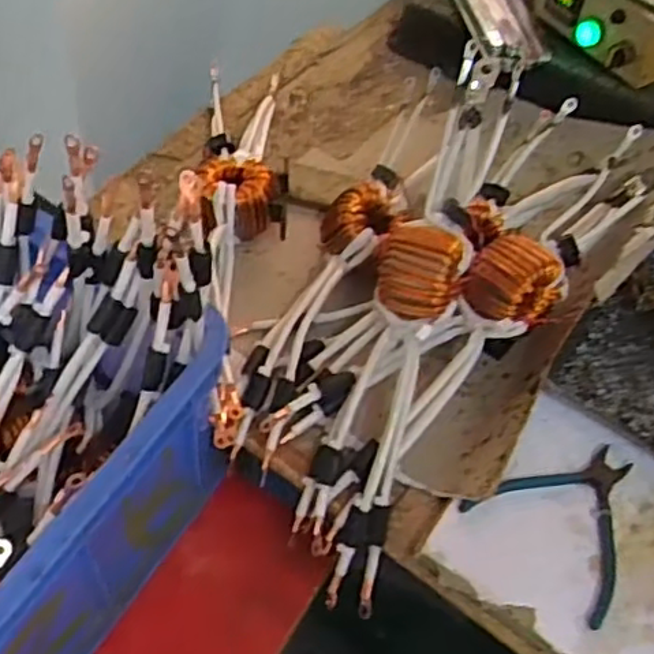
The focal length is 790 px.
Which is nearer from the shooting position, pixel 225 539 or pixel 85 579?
pixel 85 579

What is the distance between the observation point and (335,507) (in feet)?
2.162

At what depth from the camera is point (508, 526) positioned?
63.1 cm

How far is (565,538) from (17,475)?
42.0 centimetres

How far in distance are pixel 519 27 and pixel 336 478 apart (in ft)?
1.986

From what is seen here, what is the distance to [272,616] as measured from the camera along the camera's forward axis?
666 millimetres

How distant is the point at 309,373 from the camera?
706mm

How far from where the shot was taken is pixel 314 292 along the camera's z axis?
2.425 feet

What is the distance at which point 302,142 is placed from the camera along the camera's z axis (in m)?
0.934

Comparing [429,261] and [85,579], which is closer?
[85,579]

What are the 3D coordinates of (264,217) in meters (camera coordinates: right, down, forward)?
(-0.065, -0.113, 0.814)

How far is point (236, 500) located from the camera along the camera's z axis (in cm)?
69.4

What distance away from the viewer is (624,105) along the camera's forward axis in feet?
3.074

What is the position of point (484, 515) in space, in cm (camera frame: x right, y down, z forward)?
(12.5, 15.0, 63.3)

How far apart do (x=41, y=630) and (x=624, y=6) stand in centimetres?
85.1

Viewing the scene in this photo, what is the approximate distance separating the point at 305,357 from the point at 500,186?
270 mm

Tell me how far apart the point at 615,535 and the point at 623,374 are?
6.43 inches

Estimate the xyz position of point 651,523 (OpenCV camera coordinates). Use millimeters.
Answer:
(263, 159, 646)

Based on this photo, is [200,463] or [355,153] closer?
[200,463]

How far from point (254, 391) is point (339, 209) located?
0.205 m

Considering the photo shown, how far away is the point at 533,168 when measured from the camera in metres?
0.952

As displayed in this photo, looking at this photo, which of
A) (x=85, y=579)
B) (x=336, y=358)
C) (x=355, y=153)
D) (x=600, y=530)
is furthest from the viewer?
(x=355, y=153)

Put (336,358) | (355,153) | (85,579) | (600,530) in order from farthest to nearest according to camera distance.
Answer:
(355,153) → (336,358) → (600,530) → (85,579)
